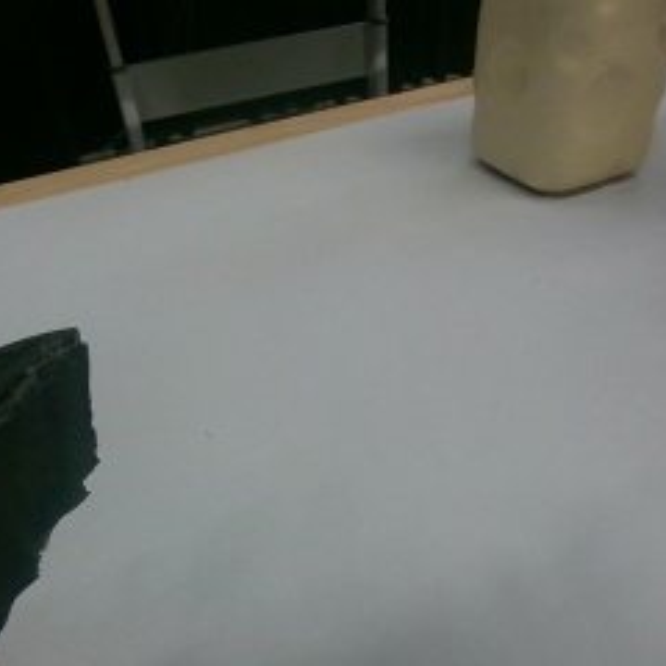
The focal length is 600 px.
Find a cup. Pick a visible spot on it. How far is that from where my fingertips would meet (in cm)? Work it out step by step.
Where the fingertips would meet: pixel (381, 373), depth: about 11.4 cm
Cup: pixel (570, 90), depth: about 29.8 cm
Forward = object depth - fingertip depth = 29.8 - 11.4 = 18.4 cm
Right of the fingertips: about 10.9 cm
Down from the fingertips: about -12.9 cm
Total distance = sqrt(forward^2 + right^2 + down^2) = sqrt(18.4^2 + 10.9^2 + (-12.9)^2) = 25.0 cm
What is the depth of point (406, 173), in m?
0.379
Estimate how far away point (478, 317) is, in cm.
25.7
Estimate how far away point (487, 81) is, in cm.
33.9
